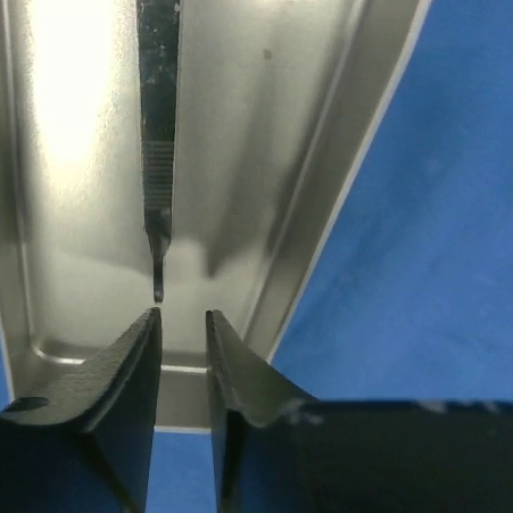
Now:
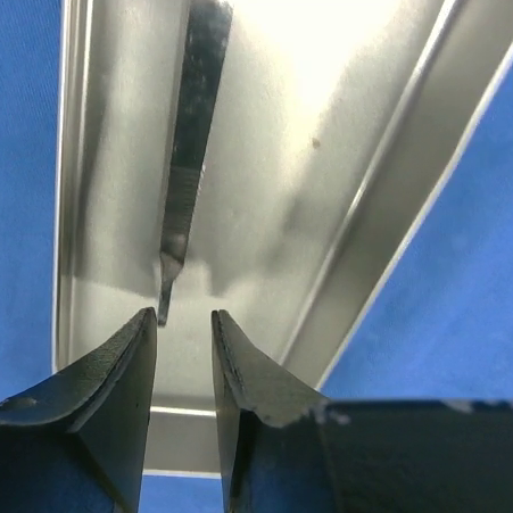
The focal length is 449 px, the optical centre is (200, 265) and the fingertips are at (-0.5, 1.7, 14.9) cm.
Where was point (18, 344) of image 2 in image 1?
out of view
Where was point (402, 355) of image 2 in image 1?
[379, 299]
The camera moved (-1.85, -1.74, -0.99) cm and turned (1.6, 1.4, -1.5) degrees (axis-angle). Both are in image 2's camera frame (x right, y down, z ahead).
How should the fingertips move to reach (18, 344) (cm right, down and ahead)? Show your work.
In image 1: out of view, so can't triangulate
Depth by eye ~ 16.9 cm
Right of the camera = (x - centre x) * depth / focal length = (18 - 200) * 16.9 / 449 = -6.9 cm
Down from the camera = (y - centre y) * depth / focal length = (344 - 265) * 16.9 / 449 = 3.0 cm
From the fingertips = (right, down, depth) - fingertips = (-6.9, 3.0, 16.9) - (-0.5, 1.7, 14.9) = (-6.4, 1.3, 2.0) cm
Would closing now pinch that exact spot? no
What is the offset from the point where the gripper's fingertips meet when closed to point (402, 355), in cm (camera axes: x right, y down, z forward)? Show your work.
In image 1: (379, 299)
Lens distortion: small
Without the rotation = (379, 299) rotated by (-1.6, -1.4, 1.5) degrees = (366, 316)
Parallax in y = 316 - 355 = -39 px
Pixels from centre = 316 - 265 = 51 px
Depth = (focal length * move down - pixels from centre * move ahead) / parallax = (449 * (-1.74) - 51 * (-0.99)) / (-39) = (-781.26 - (-50.49)) / (-39) = -730.77 / (-39) = 18.7 cm
Right of the camera = (x - centre x) * depth / focal length = (402 - 200) * 18.7 / 449 = 8.4 cm
Down from the camera = (y - centre y) * depth / focal length = (355 - 265) * 18.7 / 449 = 3.7 cm
From the fingertips = (right, down, depth) - fingertips = (8.4, 3.7, 18.7) - (-0.5, 1.7, 14.9) = (8.9, 2.0, 3.8) cm
Would closing now pinch that exact spot? no
